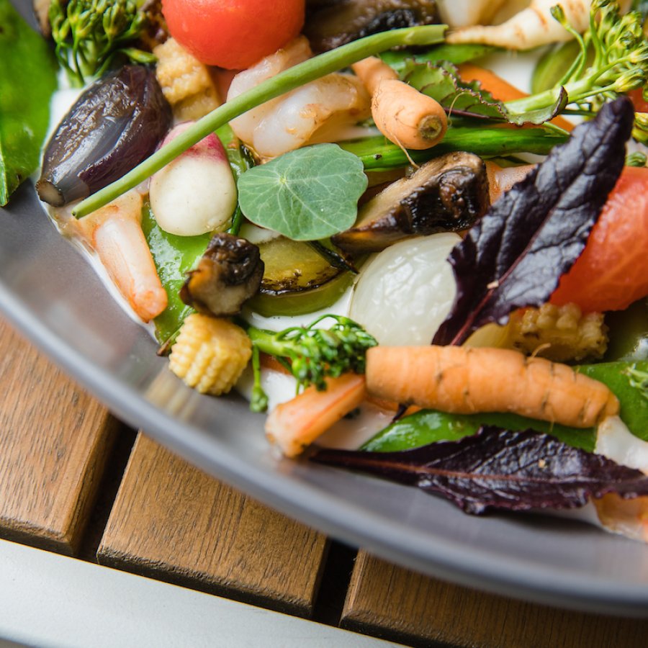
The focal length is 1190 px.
length (the orange carrot near (x=487, y=384)): 2.3 in
gripper opening for the orange carrot near (x=487, y=384): 0.6 in
range to the roasted mushroom slice near (x=422, y=204): 11.7 in
true length of the roasted mushroom slice near (x=422, y=204): 1.6 in
depth of the orange carrot near (x=487, y=384): 10.8 in
